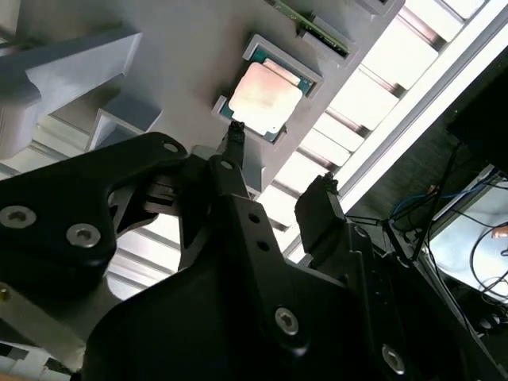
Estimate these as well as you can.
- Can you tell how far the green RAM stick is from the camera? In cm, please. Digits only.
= 19.3
